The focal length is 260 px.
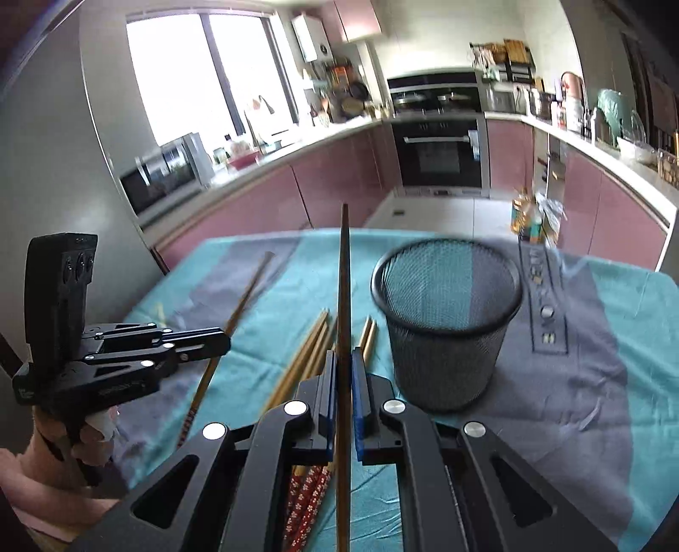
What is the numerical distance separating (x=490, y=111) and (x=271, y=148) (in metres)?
1.81

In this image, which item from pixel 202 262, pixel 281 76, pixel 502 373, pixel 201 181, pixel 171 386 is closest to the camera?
pixel 502 373

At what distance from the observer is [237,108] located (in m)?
1.39

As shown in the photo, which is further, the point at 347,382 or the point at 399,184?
the point at 399,184

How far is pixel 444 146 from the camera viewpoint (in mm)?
1816

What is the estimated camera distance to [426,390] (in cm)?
15.7

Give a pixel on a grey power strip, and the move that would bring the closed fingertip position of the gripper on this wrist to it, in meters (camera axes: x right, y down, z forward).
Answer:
(545, 306), offset (0.196, -0.025, 0.065)

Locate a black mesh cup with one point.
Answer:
(446,323)

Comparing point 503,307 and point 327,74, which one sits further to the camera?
point 327,74

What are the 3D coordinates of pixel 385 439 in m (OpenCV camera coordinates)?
(0.013, 0.043, 0.068)

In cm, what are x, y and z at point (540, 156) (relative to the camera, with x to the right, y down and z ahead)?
(136.3, -94.7, 120.6)

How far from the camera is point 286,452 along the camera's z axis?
6.0 centimetres

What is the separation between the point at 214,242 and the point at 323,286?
1.149 feet

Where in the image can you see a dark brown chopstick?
[345,272]

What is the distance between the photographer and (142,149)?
0.85 meters

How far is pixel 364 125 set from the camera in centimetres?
164.0

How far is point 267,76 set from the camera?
1.56m

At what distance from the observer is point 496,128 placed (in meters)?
1.49

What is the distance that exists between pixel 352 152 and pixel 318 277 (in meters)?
1.55

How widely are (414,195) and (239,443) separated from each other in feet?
8.24
